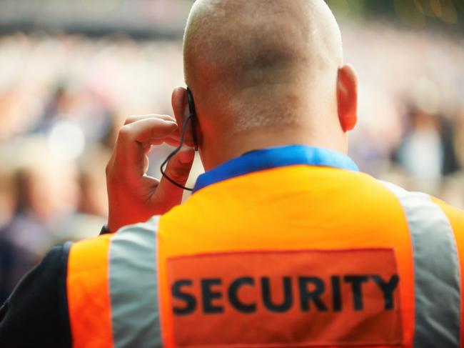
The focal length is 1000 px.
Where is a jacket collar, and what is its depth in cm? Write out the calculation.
Location: (275, 162)
Edges: (198, 178), (348, 156)
Size in the image = √((348 − 198)² + (178 − 156)²) = 152 px
Physical size ≈ 15.0 cm
Depth = focal length × physical size ÷ size in the image = 1000 × 15.0 ÷ 152 = 98.7 cm
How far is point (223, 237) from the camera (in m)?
0.959
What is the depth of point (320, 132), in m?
1.016
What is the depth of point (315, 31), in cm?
106.2
